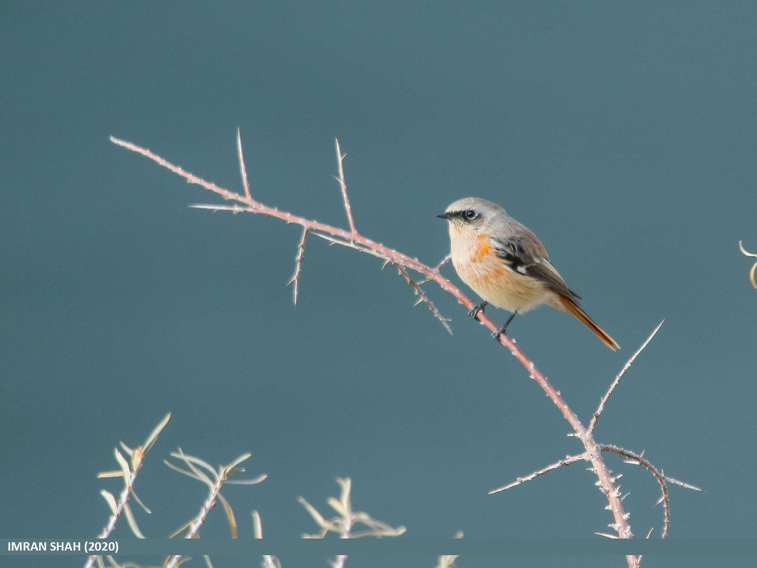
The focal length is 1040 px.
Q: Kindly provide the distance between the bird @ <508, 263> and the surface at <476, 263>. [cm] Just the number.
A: 2.3
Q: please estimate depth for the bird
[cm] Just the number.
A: 74.2
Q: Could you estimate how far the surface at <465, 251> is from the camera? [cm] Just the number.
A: 75.0
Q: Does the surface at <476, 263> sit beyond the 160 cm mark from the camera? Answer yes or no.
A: no
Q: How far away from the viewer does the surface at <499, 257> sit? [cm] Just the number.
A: 74.1
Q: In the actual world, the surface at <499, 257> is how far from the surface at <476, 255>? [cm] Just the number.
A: 1.6
